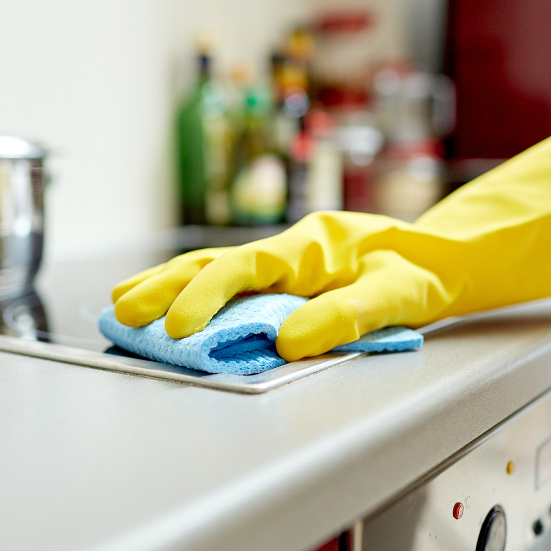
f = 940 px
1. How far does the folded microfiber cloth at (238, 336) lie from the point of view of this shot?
0.541 metres.
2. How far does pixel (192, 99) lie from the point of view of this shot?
1.456 metres.
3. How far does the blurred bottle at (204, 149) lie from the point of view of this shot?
1.449 metres.
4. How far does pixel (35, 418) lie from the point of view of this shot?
0.486 metres.
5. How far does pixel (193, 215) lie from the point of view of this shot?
1.518 metres.
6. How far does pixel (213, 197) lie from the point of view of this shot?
1.492 metres.
